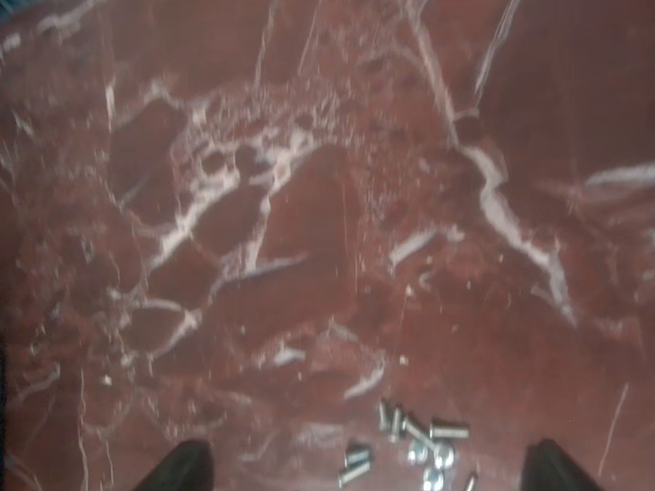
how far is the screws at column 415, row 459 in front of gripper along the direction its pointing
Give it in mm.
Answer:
99 millimetres
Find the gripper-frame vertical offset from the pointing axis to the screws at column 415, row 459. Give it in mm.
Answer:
137 millimetres down
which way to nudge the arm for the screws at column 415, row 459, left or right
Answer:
right
